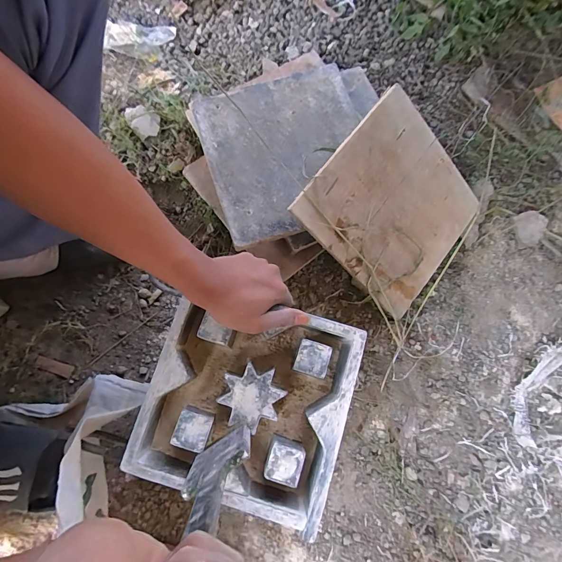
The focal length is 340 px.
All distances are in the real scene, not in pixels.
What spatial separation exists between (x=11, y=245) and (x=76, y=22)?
0.936 ft

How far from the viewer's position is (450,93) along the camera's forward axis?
62.1 cm

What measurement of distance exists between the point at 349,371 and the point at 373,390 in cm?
15.7

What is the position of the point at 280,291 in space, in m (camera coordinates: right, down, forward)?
(-0.001, 0.013, 0.396)

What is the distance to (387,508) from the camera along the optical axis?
49.0 cm

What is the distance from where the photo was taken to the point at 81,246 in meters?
0.487

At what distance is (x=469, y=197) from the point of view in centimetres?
55.3

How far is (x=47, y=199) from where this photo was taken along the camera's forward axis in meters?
0.239

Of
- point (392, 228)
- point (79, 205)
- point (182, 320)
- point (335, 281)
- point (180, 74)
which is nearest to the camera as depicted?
point (79, 205)

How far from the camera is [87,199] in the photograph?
24.8 centimetres

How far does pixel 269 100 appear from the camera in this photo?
1.743ft

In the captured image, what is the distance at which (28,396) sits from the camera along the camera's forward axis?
507mm

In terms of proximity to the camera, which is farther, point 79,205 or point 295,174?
point 295,174

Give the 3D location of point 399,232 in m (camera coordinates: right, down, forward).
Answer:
(0.179, -0.073, 0.512)

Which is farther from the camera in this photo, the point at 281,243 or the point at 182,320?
the point at 281,243

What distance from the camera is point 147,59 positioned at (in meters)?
0.622

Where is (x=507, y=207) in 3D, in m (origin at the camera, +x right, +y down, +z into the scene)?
(0.389, -0.126, 0.581)

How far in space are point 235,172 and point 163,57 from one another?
0.321m

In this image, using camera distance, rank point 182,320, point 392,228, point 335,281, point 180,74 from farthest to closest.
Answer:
point 180,74
point 335,281
point 392,228
point 182,320

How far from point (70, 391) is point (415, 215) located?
0.591 meters

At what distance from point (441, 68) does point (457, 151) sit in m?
0.165

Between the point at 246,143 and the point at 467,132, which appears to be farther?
the point at 467,132

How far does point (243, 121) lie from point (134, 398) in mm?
428
